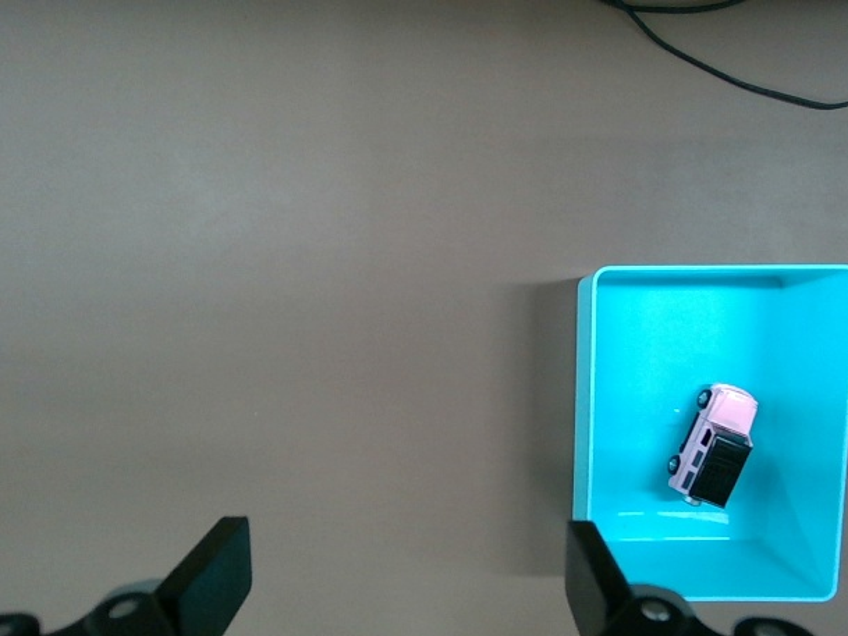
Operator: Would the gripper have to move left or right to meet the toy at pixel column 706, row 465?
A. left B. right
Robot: B
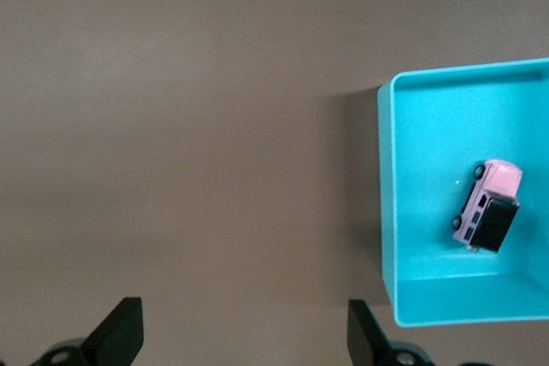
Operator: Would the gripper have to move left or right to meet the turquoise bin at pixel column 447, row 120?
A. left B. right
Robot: B
